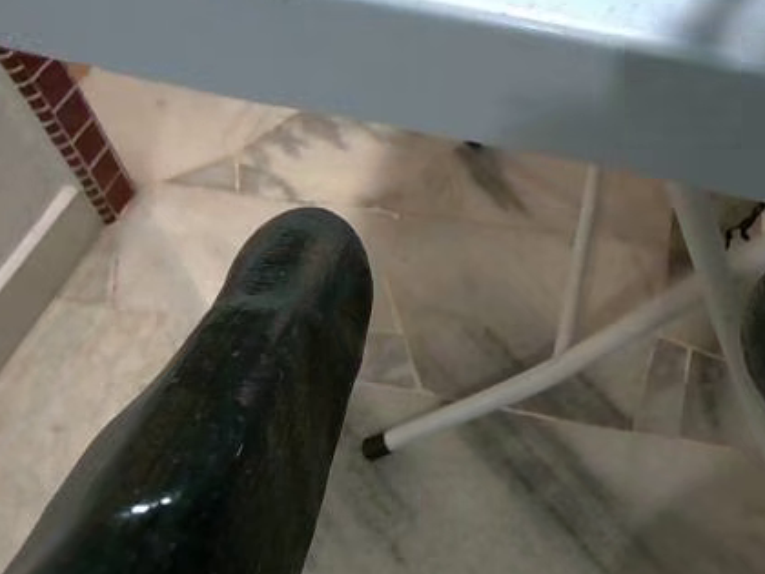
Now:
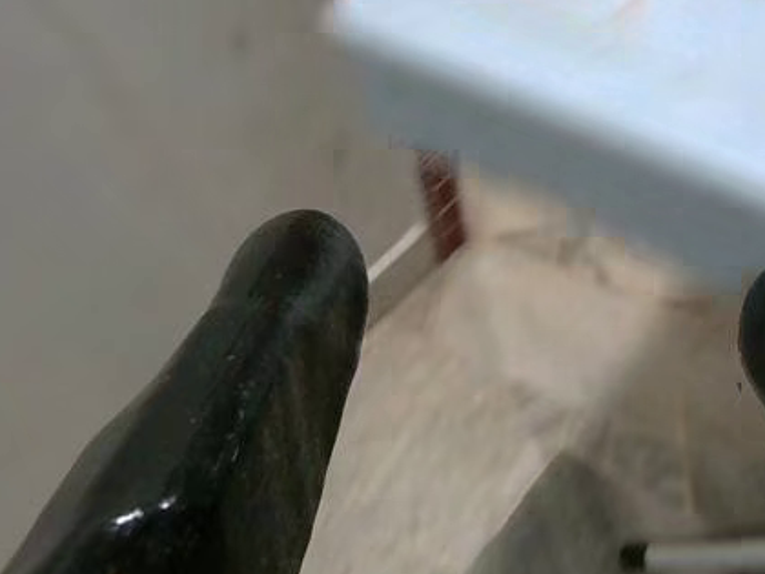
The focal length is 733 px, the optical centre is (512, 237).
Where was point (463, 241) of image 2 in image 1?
[132, 192]
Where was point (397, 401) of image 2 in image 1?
[93, 378]
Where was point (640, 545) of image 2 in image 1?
[378, 435]
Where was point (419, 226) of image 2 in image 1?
[66, 191]
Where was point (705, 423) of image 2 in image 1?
[418, 305]
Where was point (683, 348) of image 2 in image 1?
[384, 242]
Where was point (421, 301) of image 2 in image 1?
[96, 267]
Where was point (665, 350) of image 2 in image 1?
[367, 248]
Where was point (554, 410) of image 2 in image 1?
hidden
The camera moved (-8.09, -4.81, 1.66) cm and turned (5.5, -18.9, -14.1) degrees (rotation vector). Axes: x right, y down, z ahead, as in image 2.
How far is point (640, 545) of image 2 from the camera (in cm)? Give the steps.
Match in image 1: (378, 435)
Lens distortion: small
With the camera's turn undone = (378, 435) rotated by (-5.5, 18.9, 14.1) degrees = (566, 499)
Disparity in x = 566 - 640 = -74 px
Pixels from centre = 566 - 512 = 54 px
Depth = (focal length * move right - pixels from centre * move ahead) / disparity = (733 * (-8.09) - 54 * 1.66) / (-74) = (-5929.97 - 89.64) / (-74) = -6019.61 / (-74) = 81.3 cm
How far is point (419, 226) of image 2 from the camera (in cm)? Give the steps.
Match in image 1: (66, 191)
Lens distortion: small
With the camera's turn undone = (66, 191) rotated by (-5.5, 18.9, 14.1) degrees = (363, 197)
Disparity in x = 363 - 419 = -56 px
Pixels from centre = 363 - 512 = -149 px
Depth = (focal length * move right - pixels from centre * move ahead) / disparity = (733 * (-8.09) - (-149) * 1.66) / (-56) = (-5929.97 - (-247.34)) / (-56) = -5682.63 / (-56) = 101.5 cm
